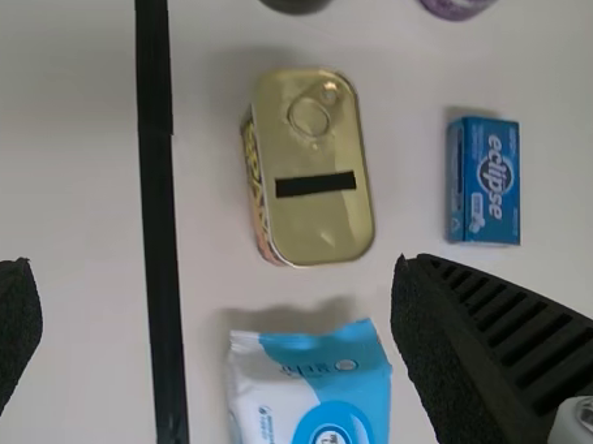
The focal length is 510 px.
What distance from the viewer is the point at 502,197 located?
319mm

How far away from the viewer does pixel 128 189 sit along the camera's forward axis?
281 millimetres

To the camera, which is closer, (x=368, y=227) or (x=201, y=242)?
(x=368, y=227)

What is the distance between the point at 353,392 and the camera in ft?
0.836

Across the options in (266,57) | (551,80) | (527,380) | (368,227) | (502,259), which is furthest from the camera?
(551,80)

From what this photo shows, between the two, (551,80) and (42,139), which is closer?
(42,139)

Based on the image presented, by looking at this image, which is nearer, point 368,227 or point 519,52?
point 368,227

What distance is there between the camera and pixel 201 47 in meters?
0.300

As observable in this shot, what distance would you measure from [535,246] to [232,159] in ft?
0.677

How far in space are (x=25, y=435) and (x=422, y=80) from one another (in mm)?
313

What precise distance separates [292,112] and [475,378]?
203 millimetres

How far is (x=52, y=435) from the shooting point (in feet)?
0.844

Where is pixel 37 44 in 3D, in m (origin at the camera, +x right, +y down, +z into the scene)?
(-0.145, -0.099, 0.276)

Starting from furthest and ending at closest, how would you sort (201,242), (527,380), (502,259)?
(502,259) → (201,242) → (527,380)

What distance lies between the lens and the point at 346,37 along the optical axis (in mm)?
326

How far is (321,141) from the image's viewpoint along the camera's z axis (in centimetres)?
26.4

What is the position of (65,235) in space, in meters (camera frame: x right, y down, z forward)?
(-0.126, 0.007, 0.270)

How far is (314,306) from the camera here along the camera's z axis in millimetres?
303

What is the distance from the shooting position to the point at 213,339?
0.285 meters

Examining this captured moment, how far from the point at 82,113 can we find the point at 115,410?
0.542 feet

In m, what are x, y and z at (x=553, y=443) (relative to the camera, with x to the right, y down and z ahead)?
(0.032, 0.028, 0.065)

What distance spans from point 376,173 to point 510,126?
88 millimetres

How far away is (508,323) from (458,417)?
1.9cm
